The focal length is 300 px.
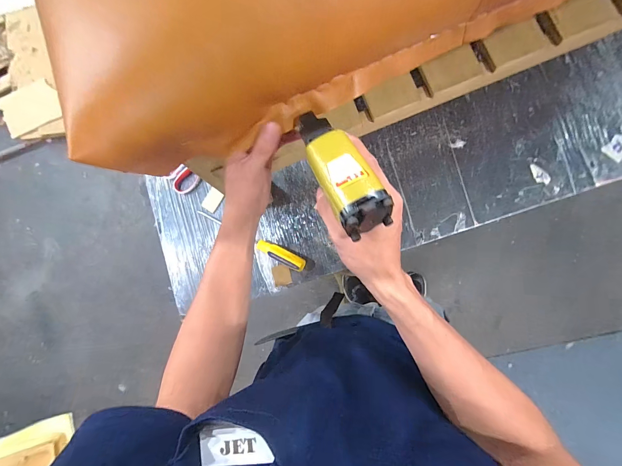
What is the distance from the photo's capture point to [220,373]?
33.9 cm

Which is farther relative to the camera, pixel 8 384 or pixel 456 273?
pixel 8 384

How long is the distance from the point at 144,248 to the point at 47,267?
60.3cm

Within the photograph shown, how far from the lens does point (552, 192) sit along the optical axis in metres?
0.585

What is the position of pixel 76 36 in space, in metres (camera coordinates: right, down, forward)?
(-0.215, -0.180, 0.273)

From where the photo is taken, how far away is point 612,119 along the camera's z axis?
1.889 ft

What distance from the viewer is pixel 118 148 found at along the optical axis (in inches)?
11.50

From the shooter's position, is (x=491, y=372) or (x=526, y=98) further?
(x=526, y=98)

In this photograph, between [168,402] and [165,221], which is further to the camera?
[165,221]

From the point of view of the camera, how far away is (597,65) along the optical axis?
0.582 metres

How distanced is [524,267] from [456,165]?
0.908m

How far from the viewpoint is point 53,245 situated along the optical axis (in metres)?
1.639

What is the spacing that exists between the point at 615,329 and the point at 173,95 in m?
1.747

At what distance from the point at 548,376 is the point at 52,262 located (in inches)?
100.68

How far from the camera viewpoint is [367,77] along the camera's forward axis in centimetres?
31.3

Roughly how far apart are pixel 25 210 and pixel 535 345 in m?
2.689

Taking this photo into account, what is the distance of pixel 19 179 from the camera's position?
1671mm

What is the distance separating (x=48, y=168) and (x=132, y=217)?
1.879ft

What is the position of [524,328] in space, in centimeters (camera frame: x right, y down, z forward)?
(92.0, 40.9, 128.4)

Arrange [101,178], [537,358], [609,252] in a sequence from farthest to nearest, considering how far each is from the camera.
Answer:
[101,178]
[537,358]
[609,252]

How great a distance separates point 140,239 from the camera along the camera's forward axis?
1572 millimetres

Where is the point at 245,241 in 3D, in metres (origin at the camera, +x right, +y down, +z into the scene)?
(-0.083, 0.010, 0.378)

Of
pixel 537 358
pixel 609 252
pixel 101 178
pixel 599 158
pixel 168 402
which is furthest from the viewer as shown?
pixel 101 178
